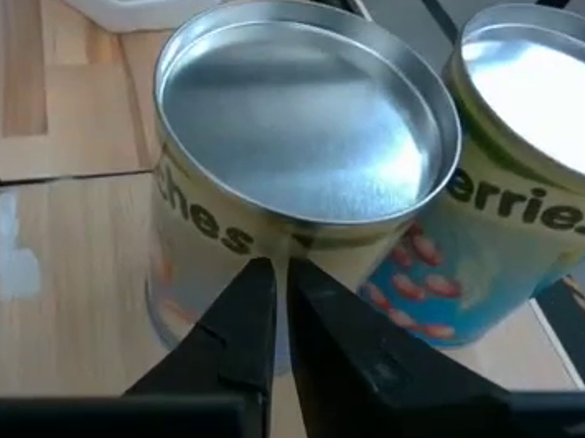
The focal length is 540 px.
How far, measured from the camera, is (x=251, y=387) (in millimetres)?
61

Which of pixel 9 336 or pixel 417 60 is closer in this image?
pixel 417 60

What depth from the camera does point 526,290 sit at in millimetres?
166

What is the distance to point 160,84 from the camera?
111mm

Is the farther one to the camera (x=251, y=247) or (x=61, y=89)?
(x=61, y=89)

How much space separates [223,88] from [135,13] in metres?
0.229

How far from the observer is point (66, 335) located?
17.4 cm

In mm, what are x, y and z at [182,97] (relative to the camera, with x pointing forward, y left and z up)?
(115, 24, 26)

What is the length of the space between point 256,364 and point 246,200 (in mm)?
43

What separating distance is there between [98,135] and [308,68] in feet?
0.586

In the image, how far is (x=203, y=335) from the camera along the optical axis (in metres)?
0.073

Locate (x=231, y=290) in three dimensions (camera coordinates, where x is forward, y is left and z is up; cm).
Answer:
(8.9, 1.0, -1.2)

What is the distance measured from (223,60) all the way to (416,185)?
0.172 feet

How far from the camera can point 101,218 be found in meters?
0.200

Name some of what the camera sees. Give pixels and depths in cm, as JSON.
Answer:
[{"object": "berry label", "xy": [521, 206], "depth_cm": 13.7}]

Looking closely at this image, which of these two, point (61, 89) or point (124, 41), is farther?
point (124, 41)

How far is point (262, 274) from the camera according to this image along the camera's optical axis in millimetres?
97

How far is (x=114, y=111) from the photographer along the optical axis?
0.287m
